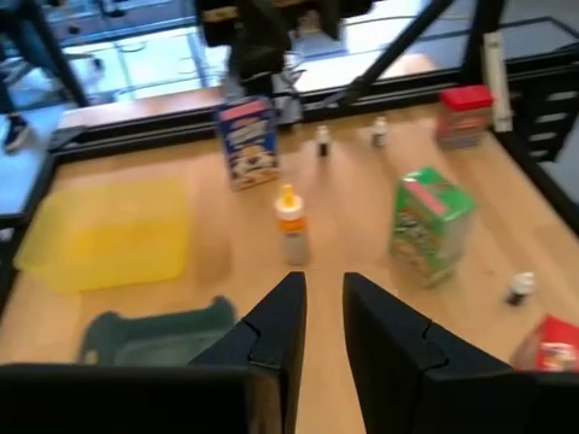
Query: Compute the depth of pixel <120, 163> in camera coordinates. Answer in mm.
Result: 657 millimeters
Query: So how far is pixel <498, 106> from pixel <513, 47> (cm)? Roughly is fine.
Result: 208 centimeters
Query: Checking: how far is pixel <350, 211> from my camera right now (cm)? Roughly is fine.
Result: 54 centimeters
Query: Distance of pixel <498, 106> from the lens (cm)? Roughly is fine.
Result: 61 centimeters
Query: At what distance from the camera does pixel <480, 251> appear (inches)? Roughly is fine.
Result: 19 inches
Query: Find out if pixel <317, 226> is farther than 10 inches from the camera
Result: Yes
